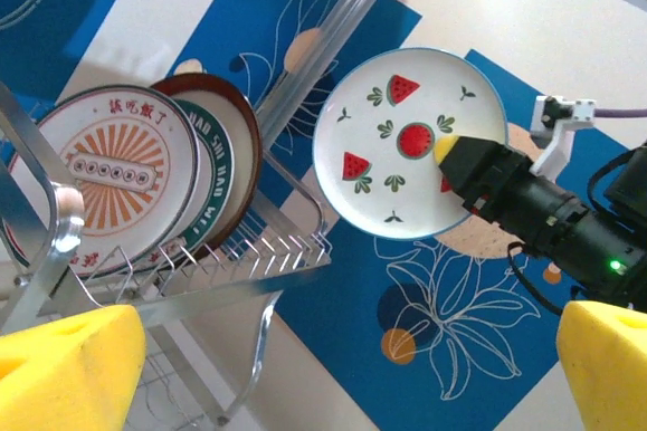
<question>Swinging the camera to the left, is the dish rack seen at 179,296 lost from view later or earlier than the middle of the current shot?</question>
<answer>Later.</answer>
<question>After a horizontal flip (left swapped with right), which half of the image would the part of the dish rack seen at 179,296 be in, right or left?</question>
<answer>Right.</answer>
